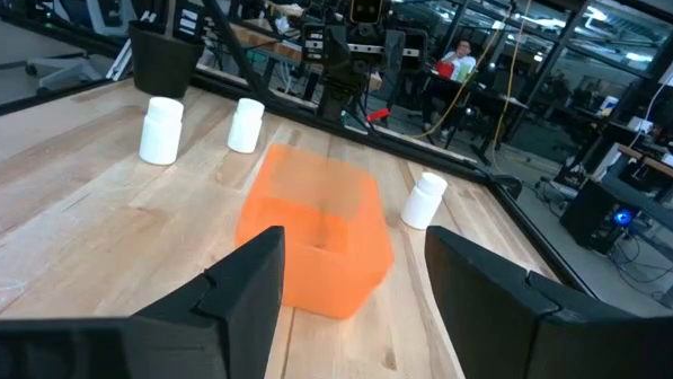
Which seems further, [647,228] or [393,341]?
[647,228]

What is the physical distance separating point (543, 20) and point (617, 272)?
8.546 feet

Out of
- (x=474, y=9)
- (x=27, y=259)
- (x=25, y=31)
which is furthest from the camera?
(x=474, y=9)

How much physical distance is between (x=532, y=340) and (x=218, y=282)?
0.188ft

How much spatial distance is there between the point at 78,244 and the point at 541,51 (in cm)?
449.9

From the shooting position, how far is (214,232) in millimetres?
350

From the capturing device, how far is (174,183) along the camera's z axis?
397mm

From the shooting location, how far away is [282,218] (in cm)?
41.1

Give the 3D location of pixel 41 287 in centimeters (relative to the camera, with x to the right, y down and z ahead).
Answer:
(-19.9, 6.6, 24.0)

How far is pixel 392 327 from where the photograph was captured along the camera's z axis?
1.059ft

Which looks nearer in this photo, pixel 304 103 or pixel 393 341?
pixel 393 341

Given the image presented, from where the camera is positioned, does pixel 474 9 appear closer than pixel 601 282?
No

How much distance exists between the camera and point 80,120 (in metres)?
0.446

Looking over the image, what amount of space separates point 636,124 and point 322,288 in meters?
4.097

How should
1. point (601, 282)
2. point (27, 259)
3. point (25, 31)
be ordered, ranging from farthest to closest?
1. point (601, 282)
2. point (25, 31)
3. point (27, 259)

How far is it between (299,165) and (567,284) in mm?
395

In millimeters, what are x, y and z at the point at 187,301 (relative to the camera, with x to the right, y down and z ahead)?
(-25, 19, 62)

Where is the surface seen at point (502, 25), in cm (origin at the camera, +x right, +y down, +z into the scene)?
(170.3, -168.7, 374.7)

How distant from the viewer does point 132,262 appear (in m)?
0.284

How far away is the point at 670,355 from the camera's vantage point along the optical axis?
4.2 centimetres

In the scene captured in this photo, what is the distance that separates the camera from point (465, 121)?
3.871 m

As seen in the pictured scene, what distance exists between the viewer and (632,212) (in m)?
2.690

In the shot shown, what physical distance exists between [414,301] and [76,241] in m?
0.302
